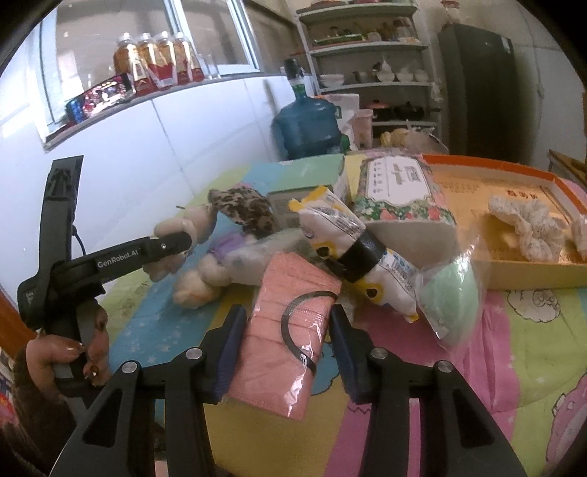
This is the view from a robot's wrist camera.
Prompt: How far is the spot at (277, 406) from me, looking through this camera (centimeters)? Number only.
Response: 7.8

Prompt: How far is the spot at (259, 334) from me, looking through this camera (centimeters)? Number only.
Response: 9.8

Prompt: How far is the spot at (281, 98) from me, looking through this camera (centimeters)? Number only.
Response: 93.2

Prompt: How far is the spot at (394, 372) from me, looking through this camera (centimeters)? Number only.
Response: 6.4

